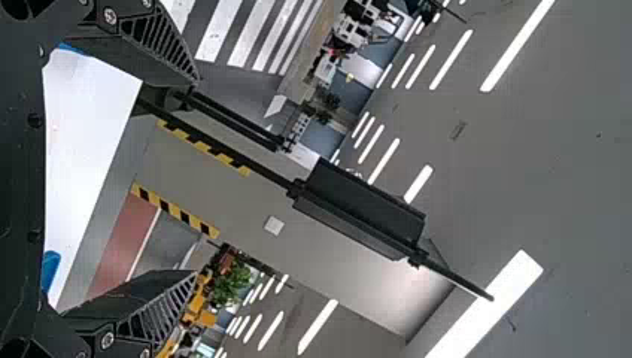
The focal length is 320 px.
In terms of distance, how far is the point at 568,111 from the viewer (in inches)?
95.60

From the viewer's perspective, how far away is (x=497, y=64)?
3.986 meters

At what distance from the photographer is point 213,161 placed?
7.911 ft

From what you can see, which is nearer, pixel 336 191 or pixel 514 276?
pixel 336 191

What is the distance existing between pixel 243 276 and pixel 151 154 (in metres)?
8.541

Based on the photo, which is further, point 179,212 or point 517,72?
point 517,72

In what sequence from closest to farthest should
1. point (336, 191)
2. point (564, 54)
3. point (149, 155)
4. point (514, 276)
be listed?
point (336, 191) → point (514, 276) → point (149, 155) → point (564, 54)

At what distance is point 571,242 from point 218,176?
2.329 metres

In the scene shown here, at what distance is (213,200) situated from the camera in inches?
98.58

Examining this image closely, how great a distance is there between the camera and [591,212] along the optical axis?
183.6cm

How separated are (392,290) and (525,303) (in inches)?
38.08

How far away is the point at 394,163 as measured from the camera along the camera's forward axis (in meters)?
5.837

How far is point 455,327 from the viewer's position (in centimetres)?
233.5

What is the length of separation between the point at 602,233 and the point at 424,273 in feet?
3.915

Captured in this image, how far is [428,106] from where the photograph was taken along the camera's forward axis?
5.707m

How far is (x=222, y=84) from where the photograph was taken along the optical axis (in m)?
3.206

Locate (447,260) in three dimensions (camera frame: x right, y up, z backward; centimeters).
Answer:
(116.9, -74.2, -286.9)

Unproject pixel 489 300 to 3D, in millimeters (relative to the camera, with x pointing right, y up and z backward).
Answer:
(1003, -717, -1859)

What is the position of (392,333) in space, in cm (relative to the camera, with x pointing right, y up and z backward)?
(72.0, -148.2, -304.5)

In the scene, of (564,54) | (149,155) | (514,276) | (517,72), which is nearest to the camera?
(514,276)

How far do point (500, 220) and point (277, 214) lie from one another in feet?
5.691

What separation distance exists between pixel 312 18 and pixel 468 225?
451.2 cm

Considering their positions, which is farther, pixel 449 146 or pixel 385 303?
pixel 449 146
